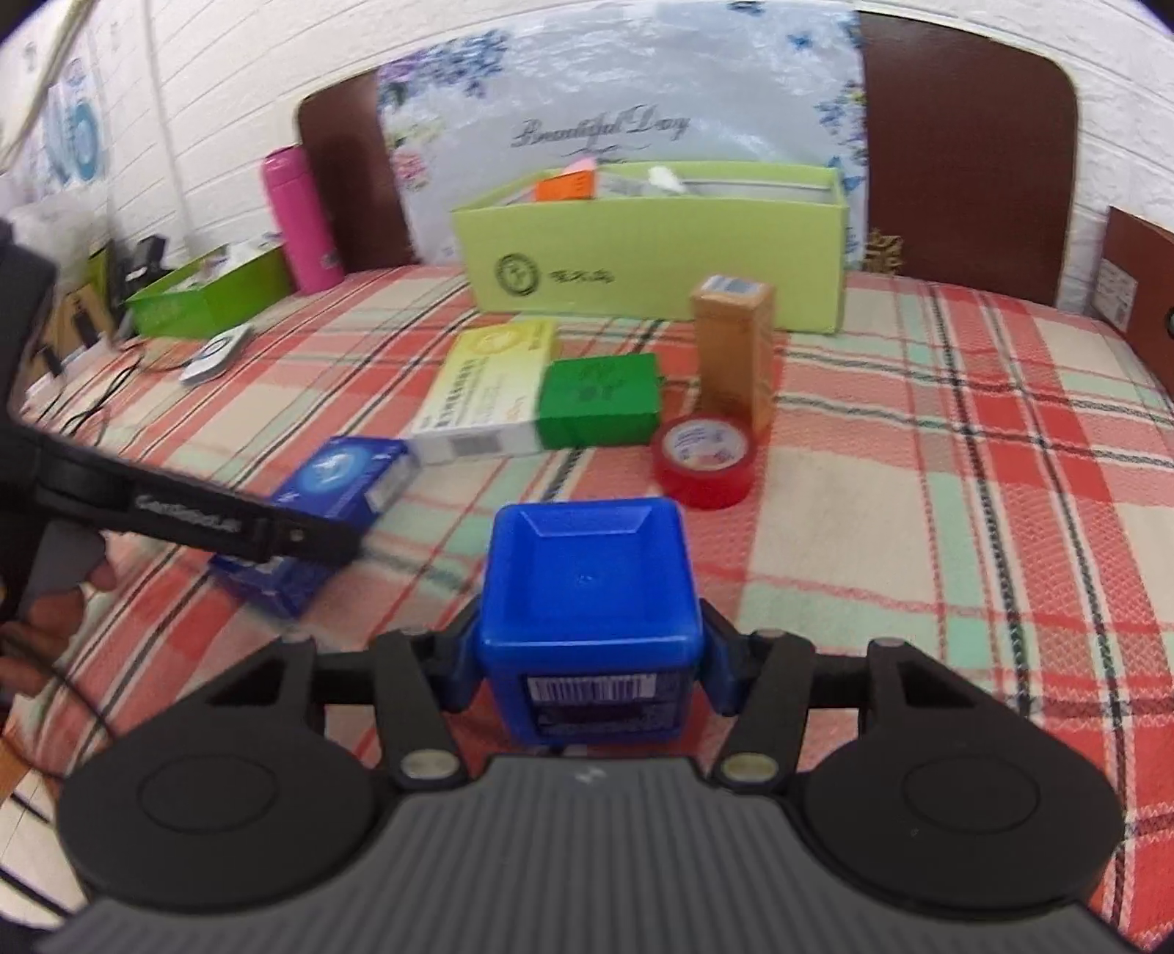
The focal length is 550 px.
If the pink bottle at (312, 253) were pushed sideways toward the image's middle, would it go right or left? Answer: right
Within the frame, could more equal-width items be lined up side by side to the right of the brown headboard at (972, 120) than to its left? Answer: no
